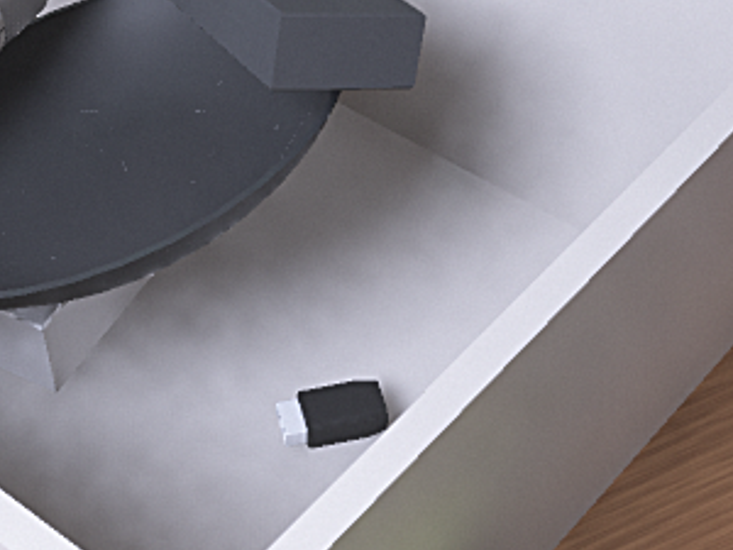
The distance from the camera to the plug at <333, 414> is fifty centimetres.
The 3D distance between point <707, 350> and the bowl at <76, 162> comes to twenty centimetres.
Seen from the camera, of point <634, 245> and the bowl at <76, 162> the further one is the bowl at <76, 162>.
